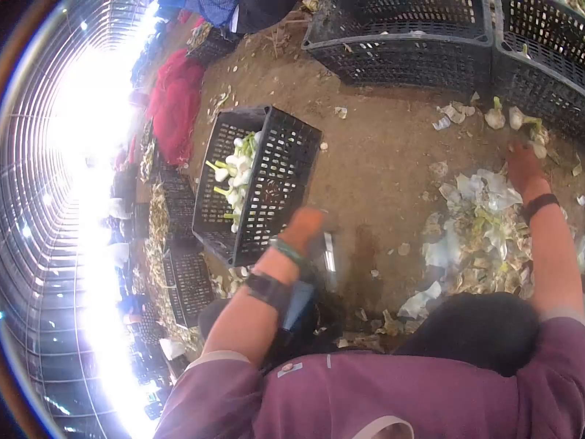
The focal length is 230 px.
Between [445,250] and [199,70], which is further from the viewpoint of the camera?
[199,70]

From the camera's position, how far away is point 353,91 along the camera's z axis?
23.35 inches

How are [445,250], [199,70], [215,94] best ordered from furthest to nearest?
[199,70] > [215,94] > [445,250]

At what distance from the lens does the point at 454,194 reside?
42.1cm

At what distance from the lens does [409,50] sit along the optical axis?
324mm

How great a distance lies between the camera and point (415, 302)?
1.555 ft

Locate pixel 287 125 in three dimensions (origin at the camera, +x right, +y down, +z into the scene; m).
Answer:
(-0.019, -0.249, 0.568)

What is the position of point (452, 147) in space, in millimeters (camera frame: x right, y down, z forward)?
(370, -178, 413)

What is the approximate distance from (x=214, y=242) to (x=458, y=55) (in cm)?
80.7

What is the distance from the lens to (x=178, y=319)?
1.26 meters

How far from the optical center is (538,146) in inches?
9.36

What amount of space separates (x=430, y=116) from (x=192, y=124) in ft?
5.17

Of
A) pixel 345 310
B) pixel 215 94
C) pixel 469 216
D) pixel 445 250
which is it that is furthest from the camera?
pixel 215 94

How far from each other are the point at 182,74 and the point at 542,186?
7.440 ft

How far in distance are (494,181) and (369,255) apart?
385 millimetres

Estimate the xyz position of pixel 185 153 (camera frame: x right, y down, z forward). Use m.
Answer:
(-0.826, -0.493, 1.523)

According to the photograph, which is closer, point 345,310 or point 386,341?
point 386,341

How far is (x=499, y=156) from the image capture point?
1.096ft

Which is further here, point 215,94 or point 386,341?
point 215,94

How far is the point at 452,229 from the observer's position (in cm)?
41.3

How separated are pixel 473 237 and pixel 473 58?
0.38 meters

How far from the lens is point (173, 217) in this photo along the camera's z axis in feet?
3.77

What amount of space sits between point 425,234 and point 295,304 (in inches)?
14.78
